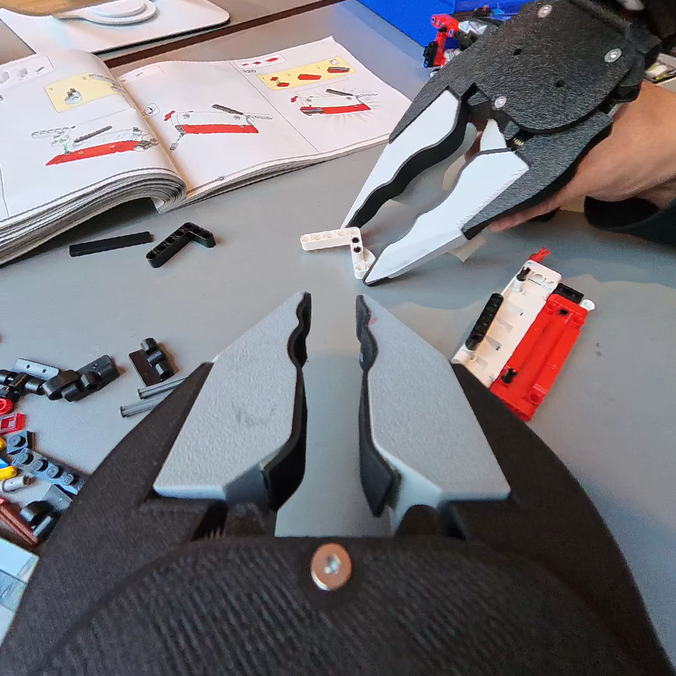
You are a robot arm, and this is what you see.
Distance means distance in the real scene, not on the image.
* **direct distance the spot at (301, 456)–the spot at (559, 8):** 8.9 inches
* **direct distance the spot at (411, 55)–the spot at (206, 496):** 20.3 inches
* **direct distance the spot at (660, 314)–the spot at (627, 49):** 6.4 inches
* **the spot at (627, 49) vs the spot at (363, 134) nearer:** The spot at (627, 49)
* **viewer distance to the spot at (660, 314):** 8.9 inches
